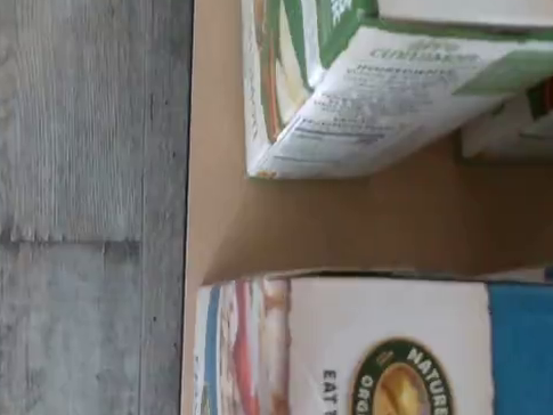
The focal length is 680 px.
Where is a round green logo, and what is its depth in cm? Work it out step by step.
Pixel: (401, 404)
Opposite edges: (350, 406), (453, 406)
Span in pixels = 453 − 350 = 103 px
Actual span ≈ 2.1 cm
Depth = focal length × actual span / span in pixels = 680 × 2.1 / 103 = 13.9 cm
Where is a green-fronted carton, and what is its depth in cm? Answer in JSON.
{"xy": [385, 35], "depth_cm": 15.4}
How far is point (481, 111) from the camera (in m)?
0.220
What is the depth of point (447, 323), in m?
0.141
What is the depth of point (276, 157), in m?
0.293
